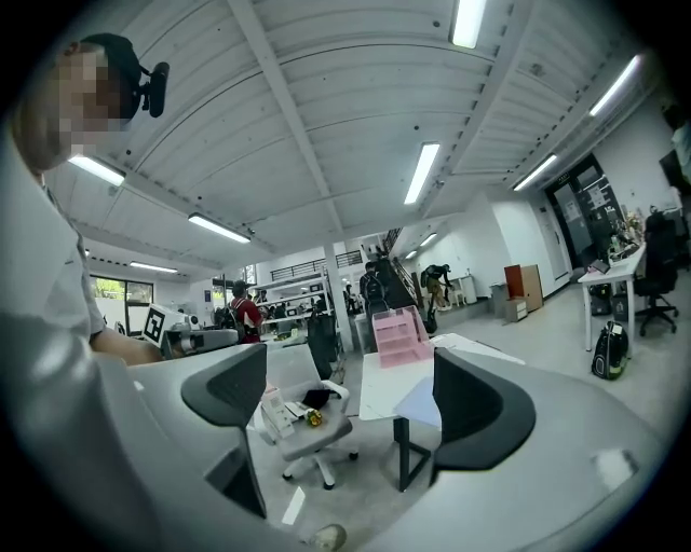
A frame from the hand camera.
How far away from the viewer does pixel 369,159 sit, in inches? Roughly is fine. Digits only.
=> 77
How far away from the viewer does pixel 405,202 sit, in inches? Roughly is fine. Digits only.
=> 98
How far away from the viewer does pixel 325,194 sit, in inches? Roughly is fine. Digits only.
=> 91
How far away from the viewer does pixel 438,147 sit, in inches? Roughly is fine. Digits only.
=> 54
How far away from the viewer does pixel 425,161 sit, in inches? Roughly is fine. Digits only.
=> 62
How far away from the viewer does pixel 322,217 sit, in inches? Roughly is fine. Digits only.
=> 131
